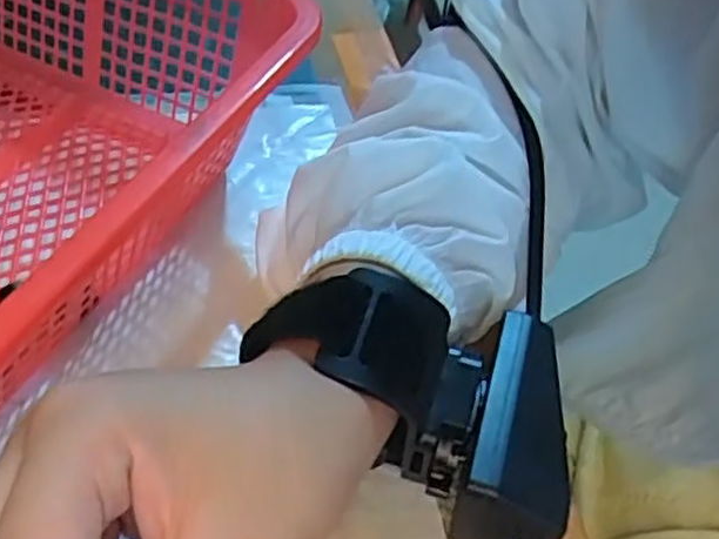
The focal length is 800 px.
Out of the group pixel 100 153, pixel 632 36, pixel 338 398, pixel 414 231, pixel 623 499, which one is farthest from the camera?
pixel 623 499

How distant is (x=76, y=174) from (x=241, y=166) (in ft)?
0.239

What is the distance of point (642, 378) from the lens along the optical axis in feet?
1.109

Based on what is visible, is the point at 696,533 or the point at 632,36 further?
the point at 696,533

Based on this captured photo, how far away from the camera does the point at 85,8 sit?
353 millimetres

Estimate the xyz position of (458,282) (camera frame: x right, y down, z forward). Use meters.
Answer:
(0.031, 0.004, 0.261)

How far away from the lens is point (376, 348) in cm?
21.7

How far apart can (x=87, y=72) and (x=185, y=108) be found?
0.177 feet

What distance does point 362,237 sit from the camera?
258 mm

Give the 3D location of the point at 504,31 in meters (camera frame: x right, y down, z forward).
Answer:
(0.054, -0.091, 0.324)

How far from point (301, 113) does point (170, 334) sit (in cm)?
14.7

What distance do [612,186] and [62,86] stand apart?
251 millimetres

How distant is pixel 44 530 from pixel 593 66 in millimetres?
255

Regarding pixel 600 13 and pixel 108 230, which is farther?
pixel 600 13

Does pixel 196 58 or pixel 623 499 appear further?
pixel 623 499

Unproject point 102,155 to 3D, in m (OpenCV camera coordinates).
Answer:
(-0.115, -0.051, 0.348)

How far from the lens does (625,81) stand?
30.4 centimetres

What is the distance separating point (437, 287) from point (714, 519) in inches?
7.92

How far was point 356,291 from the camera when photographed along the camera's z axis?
0.223 metres

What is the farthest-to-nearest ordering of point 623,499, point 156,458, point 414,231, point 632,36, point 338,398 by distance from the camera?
point 623,499, point 632,36, point 414,231, point 338,398, point 156,458

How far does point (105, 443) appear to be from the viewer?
6.23 inches

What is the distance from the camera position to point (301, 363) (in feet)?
0.702

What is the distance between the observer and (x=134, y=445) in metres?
0.162
